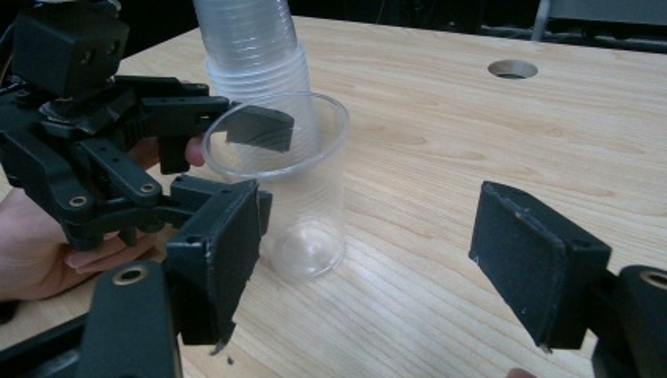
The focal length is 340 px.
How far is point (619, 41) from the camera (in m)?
1.631
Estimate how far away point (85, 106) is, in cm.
16.7
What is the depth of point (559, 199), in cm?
23.0
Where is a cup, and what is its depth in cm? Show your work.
Position in the image: (293, 148)
Edge pixels: (276, 93), (276, 271)
Span in the image = 271 - 93 = 178 px
Actual span ≈ 10.4 cm
Distance = focal length × actual span / span in the image = 340 × 10.4 / 178 = 19.9 cm
